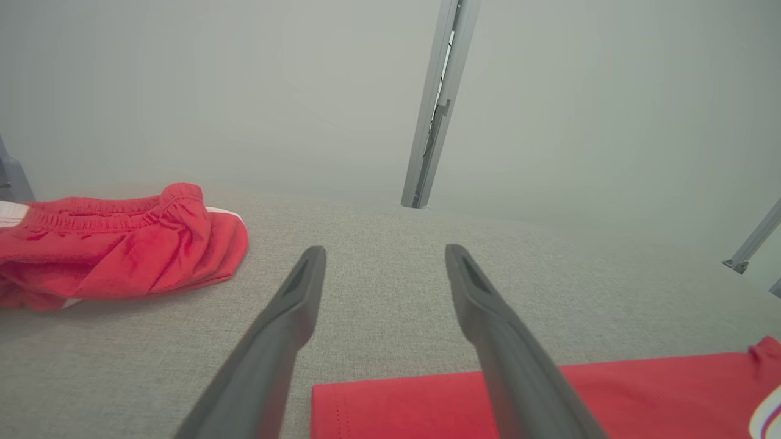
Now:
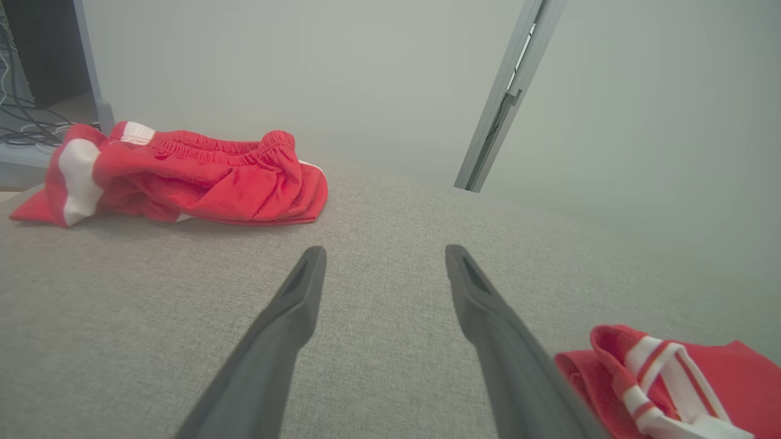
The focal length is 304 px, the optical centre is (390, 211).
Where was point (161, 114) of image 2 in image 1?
[76, 166]
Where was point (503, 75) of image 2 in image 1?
[430, 88]
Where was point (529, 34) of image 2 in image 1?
[449, 44]
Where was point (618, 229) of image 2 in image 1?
[563, 219]
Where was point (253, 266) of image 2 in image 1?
[153, 349]
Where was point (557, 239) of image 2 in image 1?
[498, 249]
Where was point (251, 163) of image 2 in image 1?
[153, 221]
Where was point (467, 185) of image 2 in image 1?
[414, 202]
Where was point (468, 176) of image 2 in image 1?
[415, 189]
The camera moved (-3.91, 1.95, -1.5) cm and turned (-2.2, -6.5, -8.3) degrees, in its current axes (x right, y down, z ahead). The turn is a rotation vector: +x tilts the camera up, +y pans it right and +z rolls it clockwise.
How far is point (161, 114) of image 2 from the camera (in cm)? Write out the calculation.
Same point in image 1: (76, 166)
Lens distortion: too large to triangulate
Depth ≈ 74.4 cm
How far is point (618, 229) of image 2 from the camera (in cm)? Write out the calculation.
Same point in image 1: (563, 219)
Lens distortion: small
Without the rotation = (563, 219) rotated by (2.2, 6.5, 8.3) degrees = (609, 237)
Parallax in x = 609 - 618 = -9 px, too small to triangulate
Depth ≈ 76.2 cm
